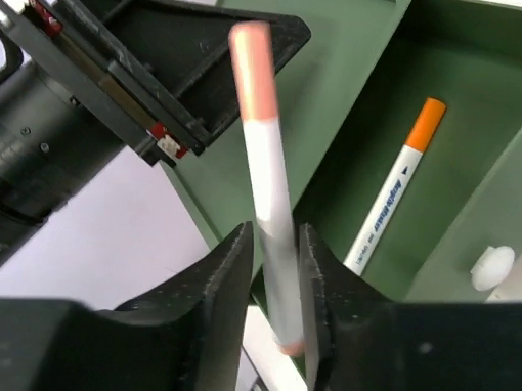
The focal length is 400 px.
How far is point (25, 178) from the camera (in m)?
0.172
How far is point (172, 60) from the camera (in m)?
0.174
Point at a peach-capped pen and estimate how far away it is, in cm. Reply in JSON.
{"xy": [250, 45], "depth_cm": 13.0}
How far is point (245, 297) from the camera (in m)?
0.136
